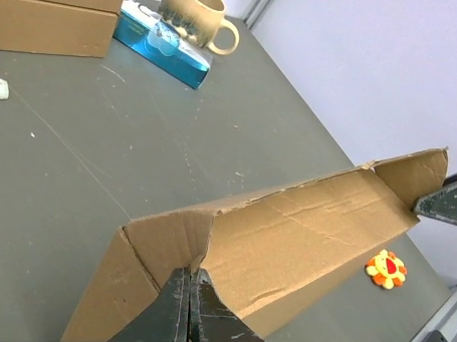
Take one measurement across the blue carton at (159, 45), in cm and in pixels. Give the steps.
Actual size ≈ 5.8 cm
Edges: (149, 61), (172, 27)
Size in pixels = sqrt((172 - 149)^2 + (61 - 27)^2) = 41 px
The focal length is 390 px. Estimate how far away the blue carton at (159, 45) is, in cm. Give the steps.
Distance = focal length * actual size / size in pixels = 390 * 5.8 / 41 = 55.2 cm
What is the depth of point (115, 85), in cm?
51.8
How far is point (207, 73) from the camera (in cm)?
66.0
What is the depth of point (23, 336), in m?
0.298
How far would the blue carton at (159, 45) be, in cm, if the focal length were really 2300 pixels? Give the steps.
Distance = focal length * actual size / size in pixels = 2300 * 5.8 / 41 = 325.4 cm
